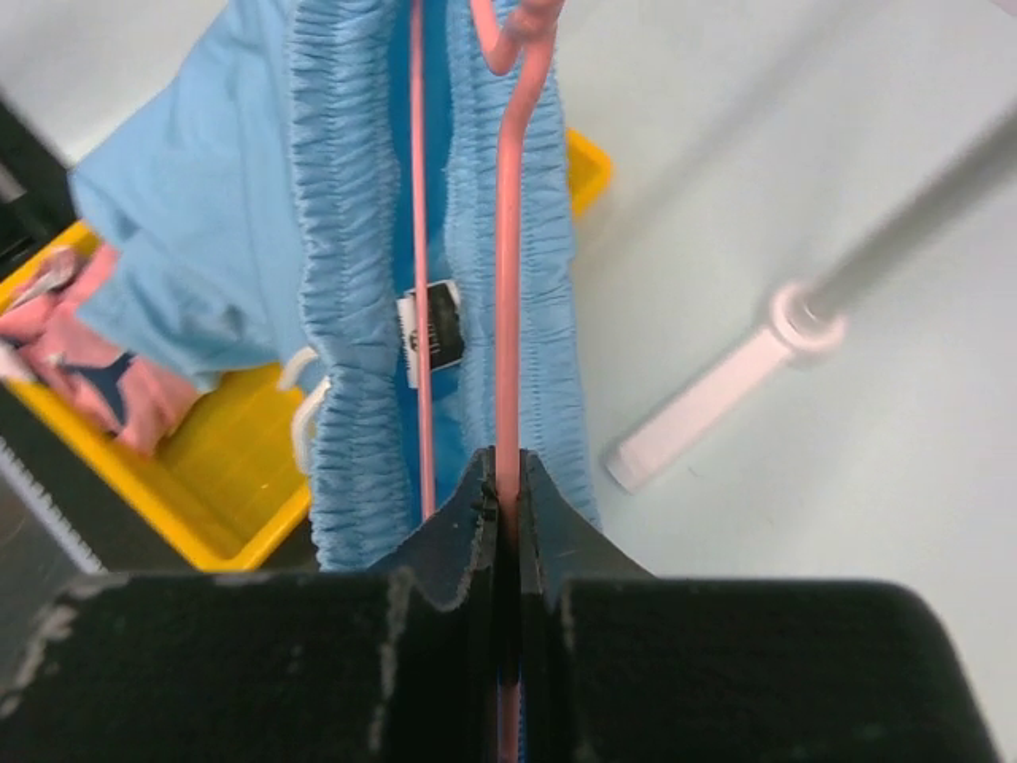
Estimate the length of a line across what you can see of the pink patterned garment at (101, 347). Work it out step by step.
Actual span ≈ 12.3 cm
Edges: (22, 287), (187, 411)
Span in pixels = √((187 - 22)² + (411 - 287)²) = 206 px
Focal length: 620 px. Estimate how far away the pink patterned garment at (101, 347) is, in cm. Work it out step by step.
Depth = focal length · actual span / span in pixels = 620 · 12.3 / 206 = 37.0 cm
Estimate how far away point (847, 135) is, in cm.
52.0
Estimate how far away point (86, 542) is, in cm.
41.0
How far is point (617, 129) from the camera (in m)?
0.51
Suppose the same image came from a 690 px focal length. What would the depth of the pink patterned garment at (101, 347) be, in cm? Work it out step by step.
Depth = focal length · actual span / span in pixels = 690 · 12.3 / 206 = 41.2 cm
